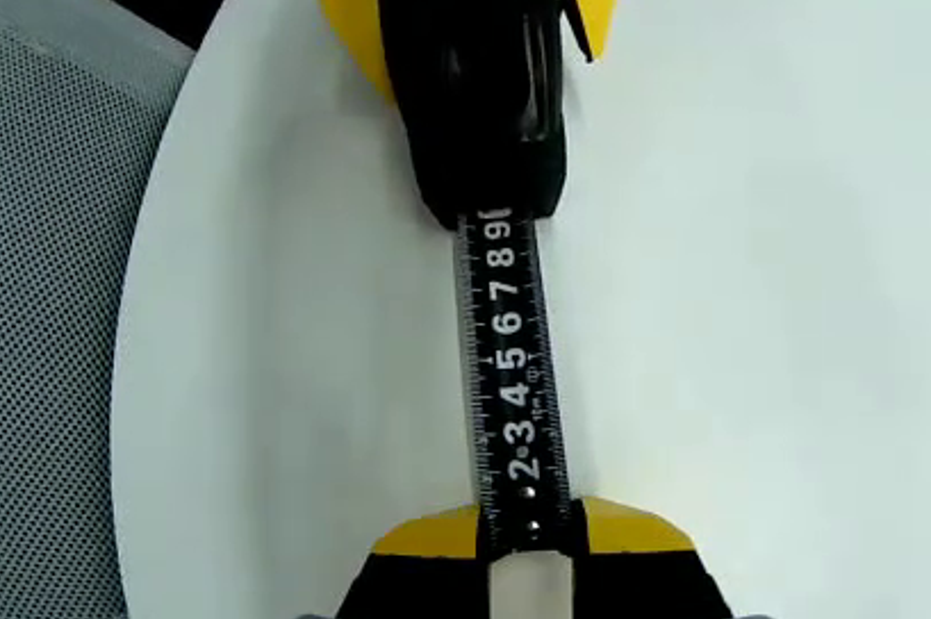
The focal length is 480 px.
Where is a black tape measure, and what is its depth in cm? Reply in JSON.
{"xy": [513, 401], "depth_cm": 12.5}
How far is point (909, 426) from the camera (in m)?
0.121
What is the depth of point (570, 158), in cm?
16.4
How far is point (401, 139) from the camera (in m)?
0.173
